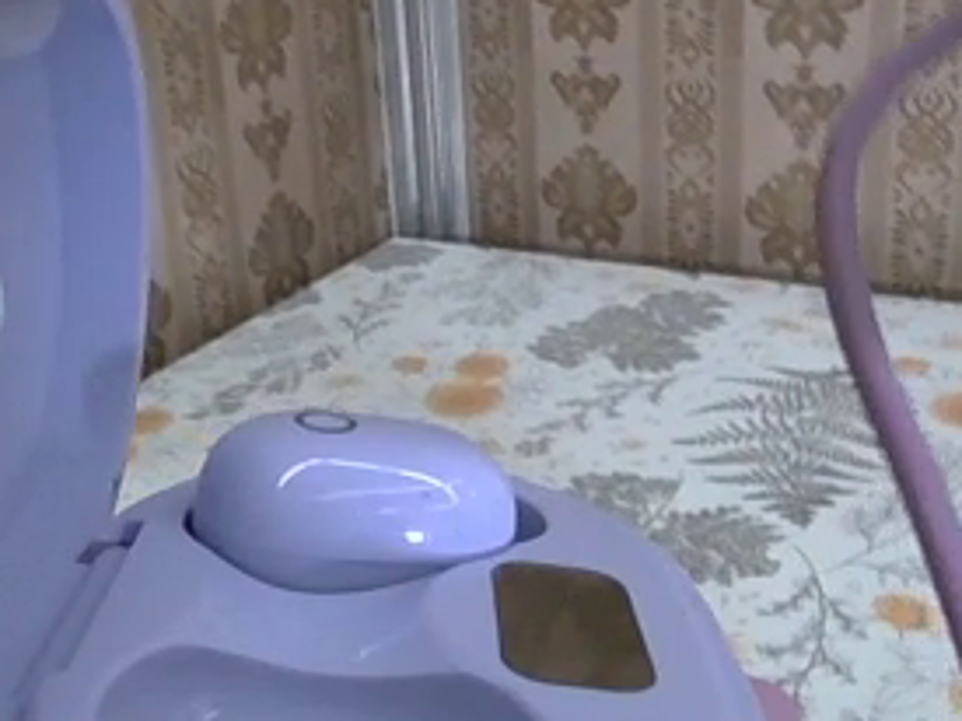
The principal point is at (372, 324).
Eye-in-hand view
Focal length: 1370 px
Q1. Determine the vector, in centimeters, from the camera's origin to the small lilac plastic earbud, with components along x right, y down, z forward.
A1. [-0.3, 1.1, 8.4]

